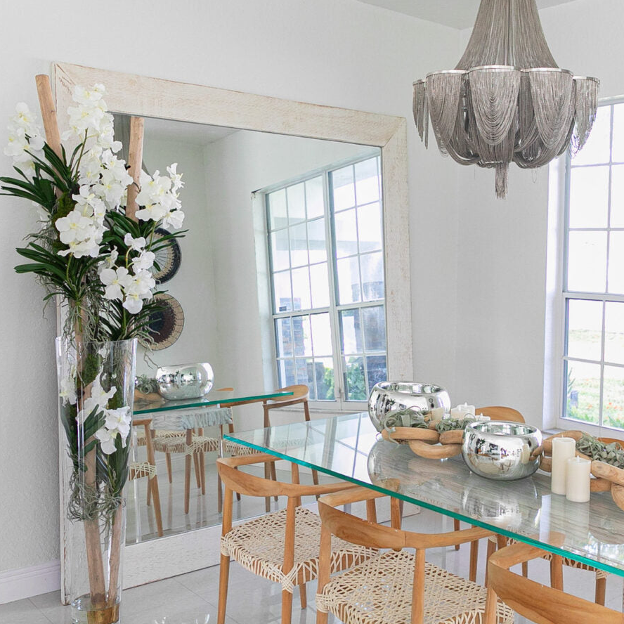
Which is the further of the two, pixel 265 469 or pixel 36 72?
pixel 265 469

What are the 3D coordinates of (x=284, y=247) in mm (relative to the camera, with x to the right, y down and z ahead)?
(-156, -365, 3875)

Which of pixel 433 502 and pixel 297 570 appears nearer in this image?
pixel 433 502

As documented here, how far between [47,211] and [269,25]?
1.77m

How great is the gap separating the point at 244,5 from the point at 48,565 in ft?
9.82

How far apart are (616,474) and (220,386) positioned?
2106 mm

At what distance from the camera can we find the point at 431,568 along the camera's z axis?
2.37 m

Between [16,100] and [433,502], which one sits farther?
[16,100]

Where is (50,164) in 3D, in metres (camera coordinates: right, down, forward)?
(-1.17, -0.66, 3.08)

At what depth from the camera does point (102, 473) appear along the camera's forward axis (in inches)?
113

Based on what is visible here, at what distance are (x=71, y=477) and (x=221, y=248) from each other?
4.50 feet

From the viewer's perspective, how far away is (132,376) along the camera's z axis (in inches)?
114

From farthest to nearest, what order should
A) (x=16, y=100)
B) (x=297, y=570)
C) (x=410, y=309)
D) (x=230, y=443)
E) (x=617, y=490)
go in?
(x=410, y=309) → (x=230, y=443) → (x=16, y=100) → (x=297, y=570) → (x=617, y=490)

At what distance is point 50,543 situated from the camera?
324 cm

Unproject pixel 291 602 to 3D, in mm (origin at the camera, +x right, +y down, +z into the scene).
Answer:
(-73, 1018, 2434)

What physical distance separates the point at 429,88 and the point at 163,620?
2430 millimetres

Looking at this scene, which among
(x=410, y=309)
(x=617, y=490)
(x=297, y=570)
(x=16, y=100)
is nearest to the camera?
(x=617, y=490)

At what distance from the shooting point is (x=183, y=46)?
3.48 m

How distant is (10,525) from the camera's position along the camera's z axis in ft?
10.3

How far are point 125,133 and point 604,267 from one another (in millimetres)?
2831

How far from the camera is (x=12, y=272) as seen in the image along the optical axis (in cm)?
309

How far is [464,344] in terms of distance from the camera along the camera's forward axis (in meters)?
4.74

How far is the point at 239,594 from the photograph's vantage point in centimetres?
322
